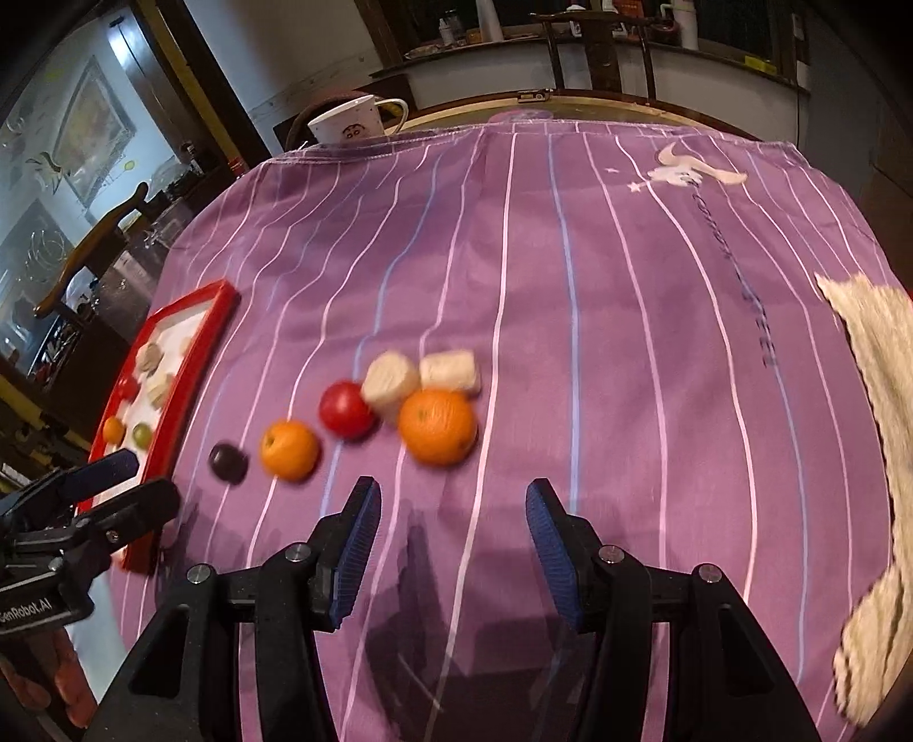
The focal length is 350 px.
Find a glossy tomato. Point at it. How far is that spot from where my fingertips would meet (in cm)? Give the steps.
Where the fingertips would meet: at (453, 490), depth ≈ 12.9 cm
Glossy tomato: at (343, 413), depth ≈ 17.2 cm
Forward = object depth − fingertip depth = 17.2 − 12.9 = 4.3 cm
Right of the fingertips ≈ -5.5 cm
Down from the fingertips ≈ -2.6 cm
Straight-line distance = √(forward² + right² + down²) = √(4.3² + (-5.5)² + (-2.6)²) = 7.4 cm
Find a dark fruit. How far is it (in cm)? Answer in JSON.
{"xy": [226, 459], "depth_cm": 18.7}
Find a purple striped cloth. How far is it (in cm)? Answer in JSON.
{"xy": [667, 364], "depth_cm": 15.6}
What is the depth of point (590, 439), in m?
0.153
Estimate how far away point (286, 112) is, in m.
1.230
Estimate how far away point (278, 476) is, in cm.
17.5
